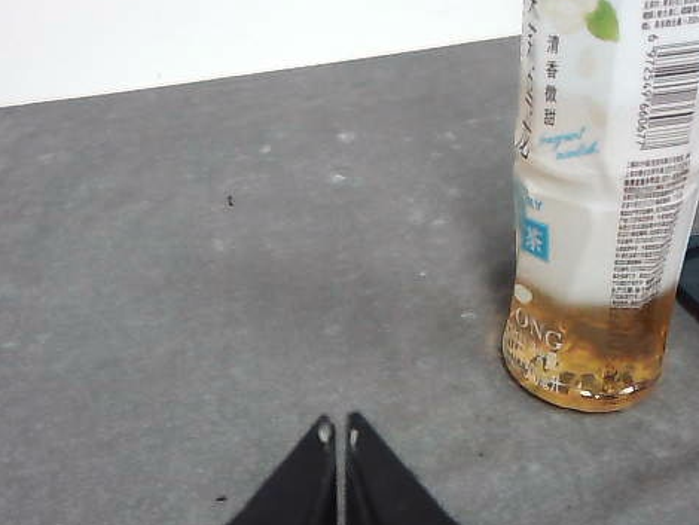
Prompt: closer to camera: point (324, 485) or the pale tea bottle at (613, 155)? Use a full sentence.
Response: Depth-wise, of point (324, 485) and the pale tea bottle at (613, 155), the nearer is point (324, 485).

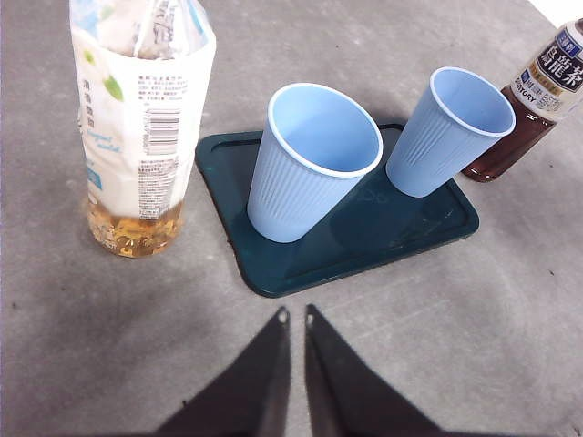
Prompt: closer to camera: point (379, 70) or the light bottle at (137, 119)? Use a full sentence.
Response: Depth-wise, of point (379, 70) and the light bottle at (137, 119), the nearer is the light bottle at (137, 119).

